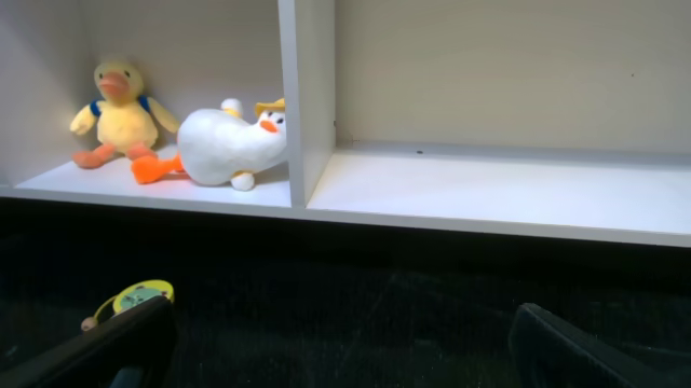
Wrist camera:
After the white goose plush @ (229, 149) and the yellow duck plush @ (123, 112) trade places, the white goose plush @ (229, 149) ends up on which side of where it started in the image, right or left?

Left.

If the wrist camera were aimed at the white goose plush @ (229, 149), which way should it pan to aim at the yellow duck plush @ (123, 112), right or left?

Left.

